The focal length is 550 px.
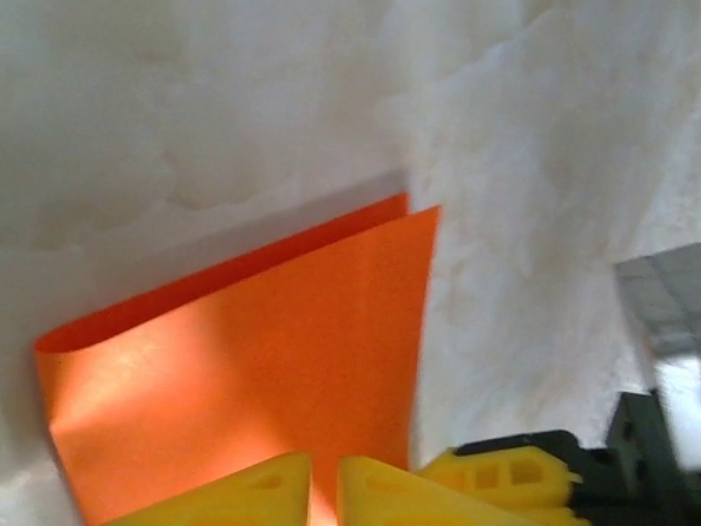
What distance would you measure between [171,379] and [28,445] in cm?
2.6

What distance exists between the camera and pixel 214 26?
93mm

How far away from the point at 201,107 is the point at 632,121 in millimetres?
227

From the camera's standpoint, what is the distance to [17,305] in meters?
0.08

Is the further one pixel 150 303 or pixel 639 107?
pixel 639 107

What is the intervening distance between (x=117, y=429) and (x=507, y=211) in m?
0.14

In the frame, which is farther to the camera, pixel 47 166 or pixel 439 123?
pixel 439 123

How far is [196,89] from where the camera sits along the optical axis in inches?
3.68

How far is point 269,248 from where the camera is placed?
0.374 ft

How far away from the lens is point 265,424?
0.12 metres

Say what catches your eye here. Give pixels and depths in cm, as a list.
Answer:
- folded orange sheet [254, 348]: 11.6 cm
- pale marbled worktop [165, 85]: 8.9 cm

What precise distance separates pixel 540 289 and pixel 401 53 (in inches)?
5.24

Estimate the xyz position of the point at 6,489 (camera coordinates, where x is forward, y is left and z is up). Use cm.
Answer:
(8.5, 5.7, -3.7)

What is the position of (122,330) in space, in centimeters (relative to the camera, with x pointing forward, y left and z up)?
(9.3, 4.0, -1.2)

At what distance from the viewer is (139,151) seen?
8.9cm

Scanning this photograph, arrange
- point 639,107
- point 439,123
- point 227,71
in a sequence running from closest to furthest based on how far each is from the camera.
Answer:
point 227,71, point 439,123, point 639,107

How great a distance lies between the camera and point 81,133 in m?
0.08

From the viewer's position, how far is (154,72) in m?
0.09
